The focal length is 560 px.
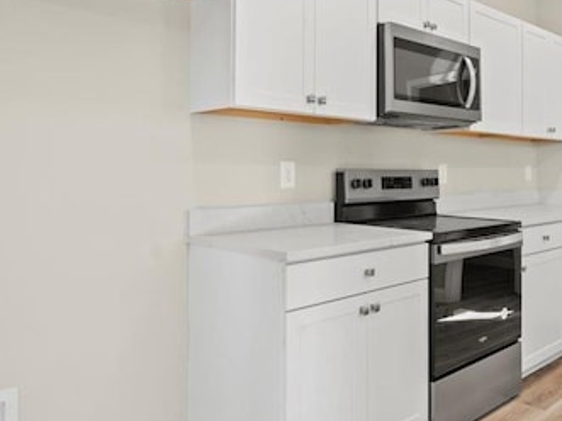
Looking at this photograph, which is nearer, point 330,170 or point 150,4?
point 150,4

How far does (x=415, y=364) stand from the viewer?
2.24 metres

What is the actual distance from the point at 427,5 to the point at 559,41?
1581 mm

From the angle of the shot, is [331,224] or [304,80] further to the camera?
[331,224]

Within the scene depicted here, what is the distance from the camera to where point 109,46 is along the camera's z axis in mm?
2119

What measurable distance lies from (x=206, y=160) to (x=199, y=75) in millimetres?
344

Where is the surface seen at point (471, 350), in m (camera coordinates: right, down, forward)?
(0.87, 0.64, 2.46)

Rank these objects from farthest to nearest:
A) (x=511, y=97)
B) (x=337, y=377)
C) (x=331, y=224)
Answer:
(x=511, y=97) → (x=331, y=224) → (x=337, y=377)

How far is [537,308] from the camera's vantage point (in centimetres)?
294

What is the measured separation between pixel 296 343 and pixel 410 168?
1.54 meters

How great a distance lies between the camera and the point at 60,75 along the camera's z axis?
2.03 m

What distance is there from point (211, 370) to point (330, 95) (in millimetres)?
1188

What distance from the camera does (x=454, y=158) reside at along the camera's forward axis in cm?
341

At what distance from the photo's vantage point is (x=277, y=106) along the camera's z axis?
85.0 inches

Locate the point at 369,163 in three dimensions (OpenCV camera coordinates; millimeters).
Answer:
(476, -251, 2917)

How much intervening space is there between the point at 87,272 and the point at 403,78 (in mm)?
1545

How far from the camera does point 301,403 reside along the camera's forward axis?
6.21 feet

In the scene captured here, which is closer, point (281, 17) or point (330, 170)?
point (281, 17)

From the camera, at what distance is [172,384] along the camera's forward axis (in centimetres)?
234

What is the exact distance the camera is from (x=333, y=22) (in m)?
2.32

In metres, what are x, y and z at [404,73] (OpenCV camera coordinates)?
(0.59, -0.65, 2.54)

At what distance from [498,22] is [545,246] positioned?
138 cm

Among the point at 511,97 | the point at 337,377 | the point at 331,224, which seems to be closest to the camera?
the point at 337,377
